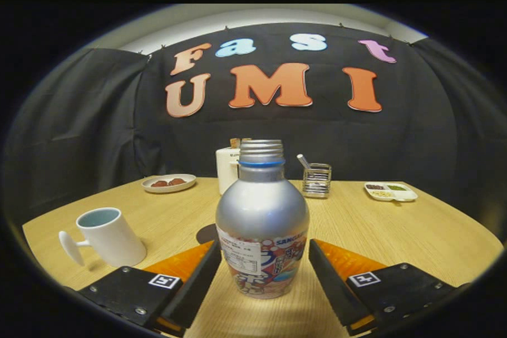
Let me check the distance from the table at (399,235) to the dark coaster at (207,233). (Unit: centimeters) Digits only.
36.1

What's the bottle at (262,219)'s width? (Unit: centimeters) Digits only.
6.8

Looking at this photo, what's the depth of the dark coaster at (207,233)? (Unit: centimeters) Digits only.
30.1

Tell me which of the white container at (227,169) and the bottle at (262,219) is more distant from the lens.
white container

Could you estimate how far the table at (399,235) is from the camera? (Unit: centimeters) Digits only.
25.8

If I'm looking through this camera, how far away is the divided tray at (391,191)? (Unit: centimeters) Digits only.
47.9

